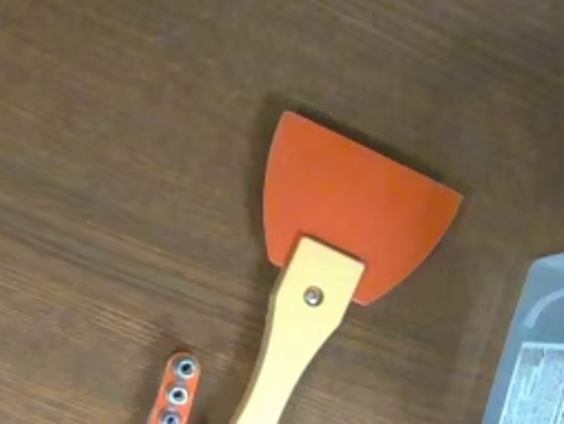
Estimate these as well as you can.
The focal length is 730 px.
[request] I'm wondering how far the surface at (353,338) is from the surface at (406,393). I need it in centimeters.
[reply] 3.9
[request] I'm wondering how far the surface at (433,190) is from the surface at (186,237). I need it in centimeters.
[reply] 12.3
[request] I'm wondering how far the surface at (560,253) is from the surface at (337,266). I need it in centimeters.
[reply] 12.3
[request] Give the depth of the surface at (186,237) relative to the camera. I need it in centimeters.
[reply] 35.6
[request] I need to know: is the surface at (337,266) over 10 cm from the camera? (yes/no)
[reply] yes
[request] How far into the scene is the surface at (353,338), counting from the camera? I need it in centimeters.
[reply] 36.9
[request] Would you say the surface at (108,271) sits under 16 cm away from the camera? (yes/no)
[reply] no
